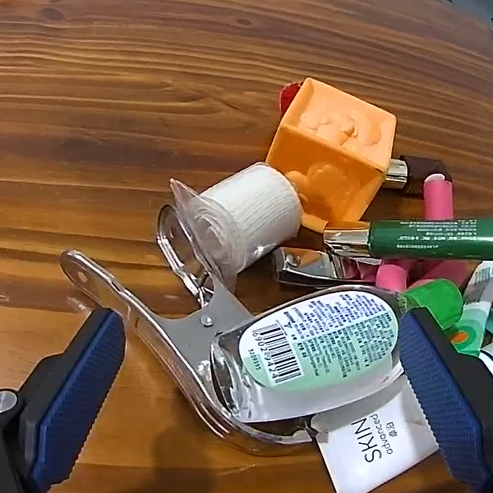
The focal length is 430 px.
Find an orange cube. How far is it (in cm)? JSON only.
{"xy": [335, 143], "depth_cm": 19.5}
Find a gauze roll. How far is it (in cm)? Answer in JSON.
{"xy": [247, 213], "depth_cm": 17.7}
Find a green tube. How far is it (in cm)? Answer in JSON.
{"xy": [465, 239], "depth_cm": 17.2}
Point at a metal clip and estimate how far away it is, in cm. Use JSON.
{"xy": [142, 315], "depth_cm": 14.5}
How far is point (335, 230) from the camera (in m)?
0.207
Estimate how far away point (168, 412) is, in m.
0.146
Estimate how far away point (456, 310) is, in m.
0.163
